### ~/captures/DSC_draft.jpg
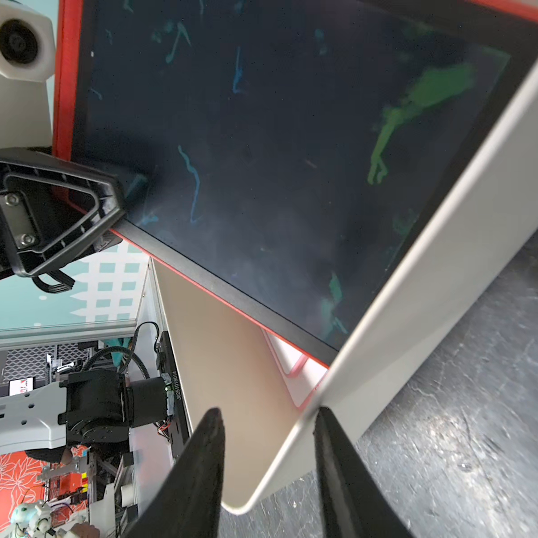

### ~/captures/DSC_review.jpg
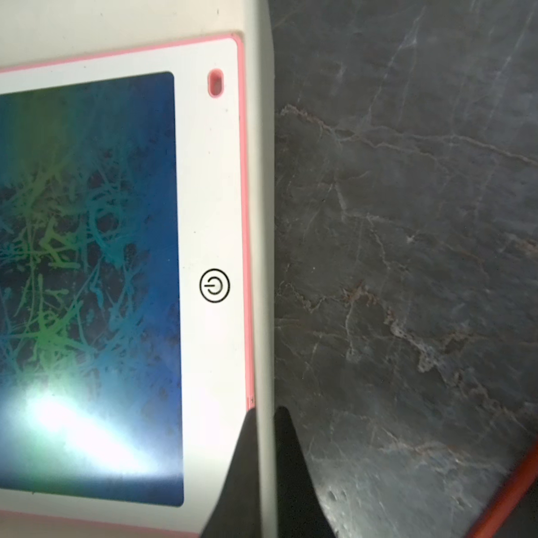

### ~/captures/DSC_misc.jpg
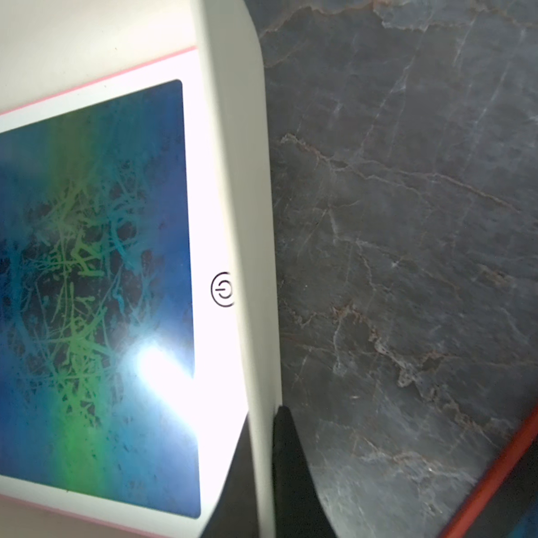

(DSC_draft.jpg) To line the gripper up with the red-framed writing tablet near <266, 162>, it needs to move 0.1 inches left.
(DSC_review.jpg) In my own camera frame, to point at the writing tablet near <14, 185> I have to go up.
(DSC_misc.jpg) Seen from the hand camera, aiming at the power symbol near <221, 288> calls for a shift up.
